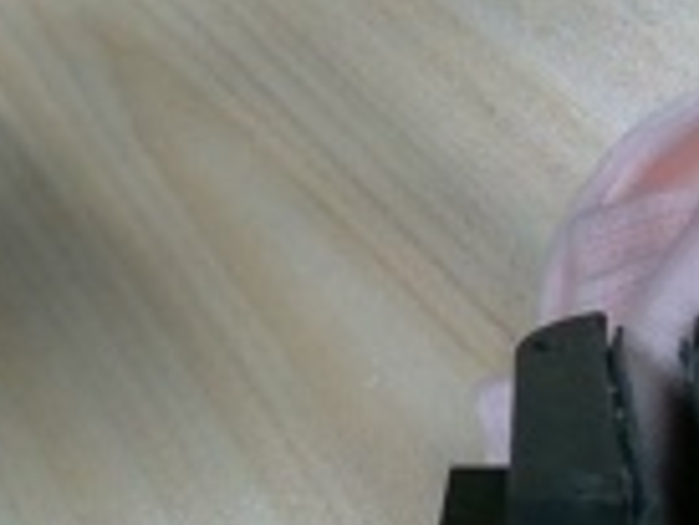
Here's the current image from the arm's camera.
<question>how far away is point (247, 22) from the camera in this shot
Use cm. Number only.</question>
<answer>17.6</answer>
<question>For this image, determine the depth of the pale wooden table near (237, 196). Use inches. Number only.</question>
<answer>6.3</answer>
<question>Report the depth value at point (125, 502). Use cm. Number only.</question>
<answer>14.4</answer>
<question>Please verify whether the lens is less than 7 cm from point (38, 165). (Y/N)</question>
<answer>N.</answer>
